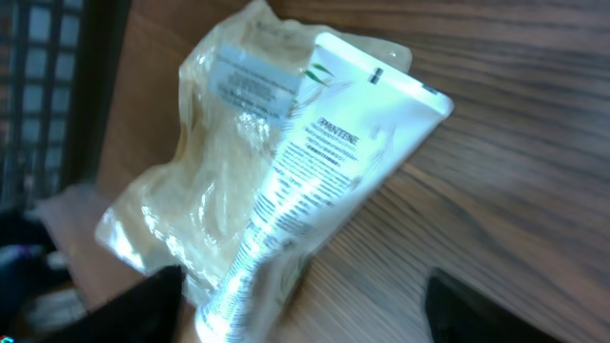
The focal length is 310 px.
(1) Direction check: does moving the tube to the packet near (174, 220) mean going left or right in the image?
Solution: left
(2) The tube is the goal; which way does the packet move relative to the camera: farther or closer?
Solution: closer
(3) To be placed on the tube, does the packet have to go down or up in the frame?
Solution: up
